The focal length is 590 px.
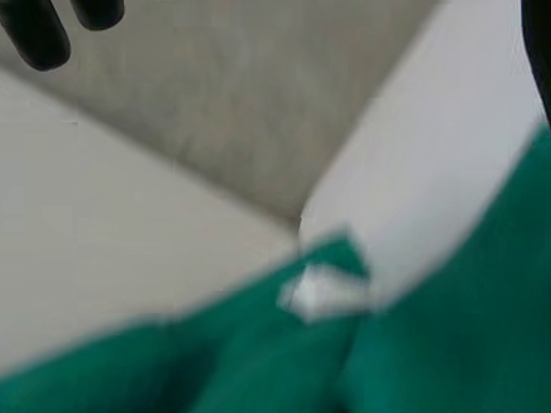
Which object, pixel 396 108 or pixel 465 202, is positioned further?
pixel 396 108

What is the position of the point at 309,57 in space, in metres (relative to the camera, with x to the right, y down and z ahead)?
(0.033, -0.145, 0.567)

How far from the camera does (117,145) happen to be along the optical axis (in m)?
0.533

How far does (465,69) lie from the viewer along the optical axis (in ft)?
1.415

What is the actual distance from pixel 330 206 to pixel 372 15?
188mm

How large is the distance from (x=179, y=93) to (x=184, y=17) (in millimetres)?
72

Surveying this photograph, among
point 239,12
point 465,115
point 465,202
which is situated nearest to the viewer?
point 465,202

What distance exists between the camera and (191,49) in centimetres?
55.3

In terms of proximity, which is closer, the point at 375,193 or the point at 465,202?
the point at 465,202

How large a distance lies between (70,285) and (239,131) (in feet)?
0.834

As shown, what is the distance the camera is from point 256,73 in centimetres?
56.8

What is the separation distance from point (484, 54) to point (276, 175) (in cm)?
25.3

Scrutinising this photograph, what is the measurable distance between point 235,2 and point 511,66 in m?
0.272

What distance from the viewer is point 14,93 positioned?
0.515m

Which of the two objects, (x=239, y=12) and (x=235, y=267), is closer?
(x=235, y=267)

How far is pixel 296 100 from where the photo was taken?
582 millimetres

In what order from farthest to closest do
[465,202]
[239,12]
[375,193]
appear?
[239,12] > [375,193] > [465,202]

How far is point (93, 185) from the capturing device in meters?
0.473

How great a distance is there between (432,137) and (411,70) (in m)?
0.133

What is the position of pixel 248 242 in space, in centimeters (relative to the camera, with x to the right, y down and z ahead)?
(-2.4, 3.1, 51.5)

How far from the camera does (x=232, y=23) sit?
1.797 ft

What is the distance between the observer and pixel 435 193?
38.1cm

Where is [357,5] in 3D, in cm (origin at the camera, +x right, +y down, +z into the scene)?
(7.8, -19.1, 55.3)
